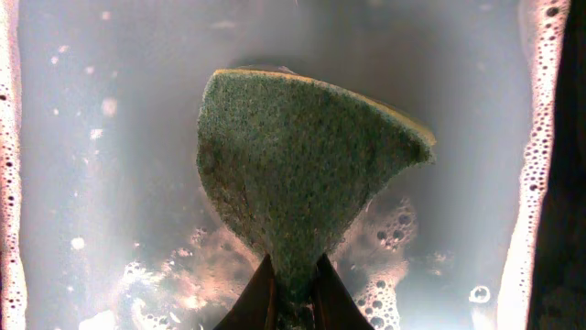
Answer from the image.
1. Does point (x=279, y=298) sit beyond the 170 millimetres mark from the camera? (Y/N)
N
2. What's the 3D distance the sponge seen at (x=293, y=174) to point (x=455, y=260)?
59 millimetres
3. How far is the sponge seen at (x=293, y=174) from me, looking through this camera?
83 millimetres
